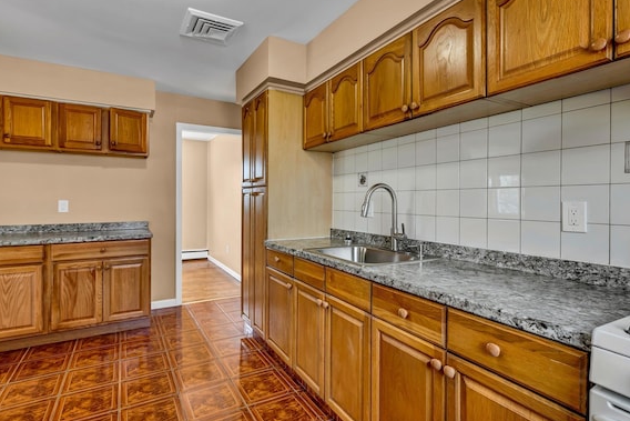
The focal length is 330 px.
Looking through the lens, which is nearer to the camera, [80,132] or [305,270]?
[305,270]

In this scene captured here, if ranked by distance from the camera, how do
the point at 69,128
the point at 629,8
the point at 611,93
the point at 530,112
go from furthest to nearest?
the point at 69,128, the point at 530,112, the point at 611,93, the point at 629,8

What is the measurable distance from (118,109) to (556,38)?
3.37 meters

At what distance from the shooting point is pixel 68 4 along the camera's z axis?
1.99 meters

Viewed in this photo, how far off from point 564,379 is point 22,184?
393 cm

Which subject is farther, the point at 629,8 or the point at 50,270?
the point at 50,270

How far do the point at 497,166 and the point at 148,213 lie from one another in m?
3.27

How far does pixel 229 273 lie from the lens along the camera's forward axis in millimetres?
5196

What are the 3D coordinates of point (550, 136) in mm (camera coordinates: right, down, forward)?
(982, -311, 1417)

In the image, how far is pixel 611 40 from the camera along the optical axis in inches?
39.6

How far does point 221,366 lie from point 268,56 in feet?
7.44

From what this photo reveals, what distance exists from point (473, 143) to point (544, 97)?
40 cm

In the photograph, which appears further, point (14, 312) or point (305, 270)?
point (14, 312)

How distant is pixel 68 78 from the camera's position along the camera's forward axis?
9.49 feet

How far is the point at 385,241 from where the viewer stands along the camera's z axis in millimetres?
2255

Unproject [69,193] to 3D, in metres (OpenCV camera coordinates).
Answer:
(-2.37, -0.16, 3.13)

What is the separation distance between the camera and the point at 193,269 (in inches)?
219

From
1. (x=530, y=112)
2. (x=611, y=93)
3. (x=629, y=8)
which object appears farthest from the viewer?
(x=530, y=112)

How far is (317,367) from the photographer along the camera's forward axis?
1885 mm

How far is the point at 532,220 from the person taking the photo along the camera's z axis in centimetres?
148

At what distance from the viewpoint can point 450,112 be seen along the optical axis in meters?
1.57

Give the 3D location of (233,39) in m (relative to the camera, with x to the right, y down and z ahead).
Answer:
(-0.61, -1.28, 2.44)

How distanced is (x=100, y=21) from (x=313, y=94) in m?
1.54
